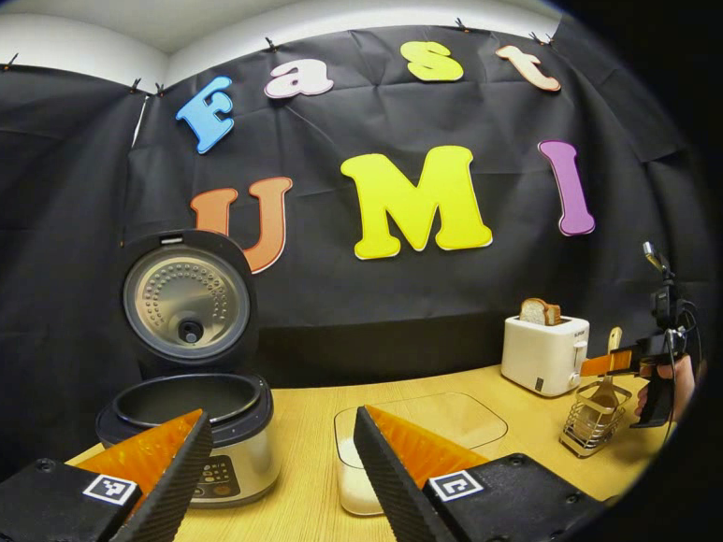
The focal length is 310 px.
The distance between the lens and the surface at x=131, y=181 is 77.8 cm.
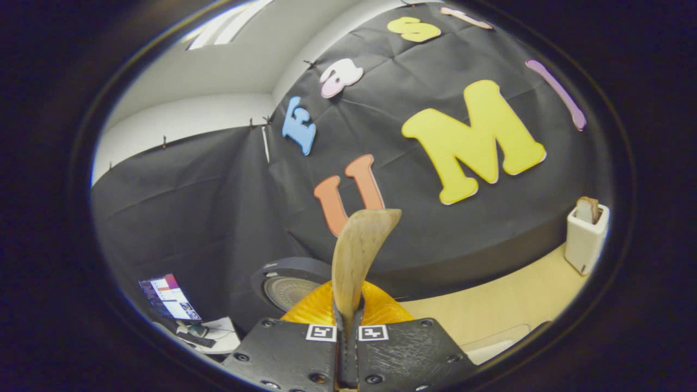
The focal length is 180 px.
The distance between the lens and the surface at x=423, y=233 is 53.1 cm.
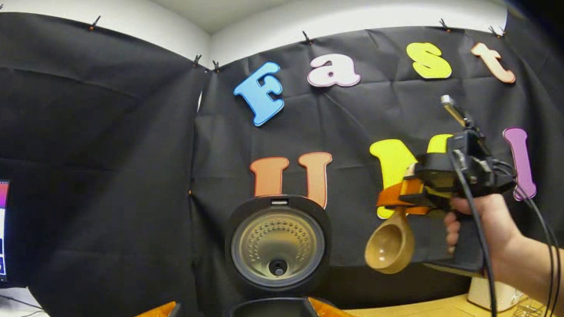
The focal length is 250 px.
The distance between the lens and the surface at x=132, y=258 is 67.8 cm.
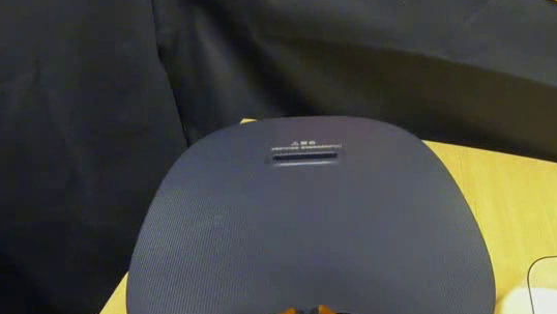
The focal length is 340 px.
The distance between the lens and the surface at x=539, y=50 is 36.0 cm.
